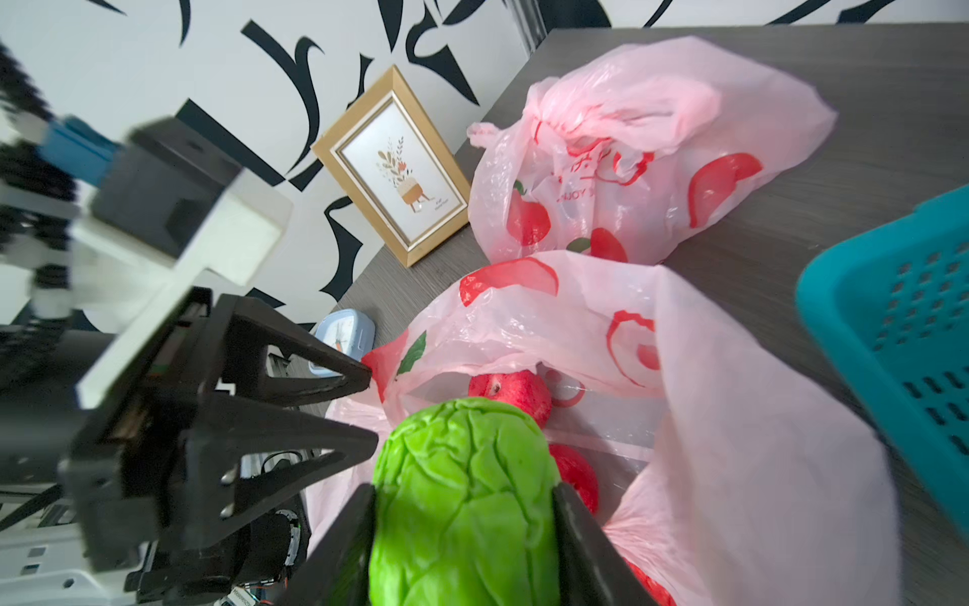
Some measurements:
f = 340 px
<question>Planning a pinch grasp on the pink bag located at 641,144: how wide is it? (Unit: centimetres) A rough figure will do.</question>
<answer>around 14 cm</answer>
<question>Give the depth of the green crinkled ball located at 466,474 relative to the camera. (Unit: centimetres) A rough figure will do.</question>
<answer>around 8 cm</answer>
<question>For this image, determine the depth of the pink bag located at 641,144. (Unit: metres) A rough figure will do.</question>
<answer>around 0.22 m</answer>
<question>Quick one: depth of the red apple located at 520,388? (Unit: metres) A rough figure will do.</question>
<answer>around 0.25 m</answer>
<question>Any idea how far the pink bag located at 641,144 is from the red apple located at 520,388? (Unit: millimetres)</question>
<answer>around 174 mm</answer>
